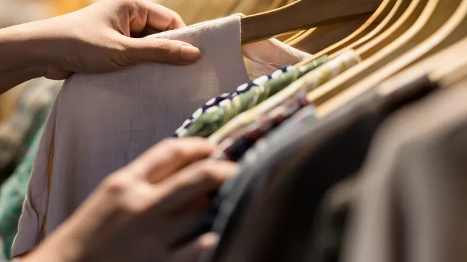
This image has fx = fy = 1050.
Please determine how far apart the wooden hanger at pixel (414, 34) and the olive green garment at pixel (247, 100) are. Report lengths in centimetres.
About 13.0 centimetres
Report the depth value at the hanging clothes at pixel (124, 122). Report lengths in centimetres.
About 85.3 centimetres
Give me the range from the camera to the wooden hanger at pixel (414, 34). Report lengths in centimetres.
About 76.5 centimetres
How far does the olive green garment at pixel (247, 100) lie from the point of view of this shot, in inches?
About 30.2 inches
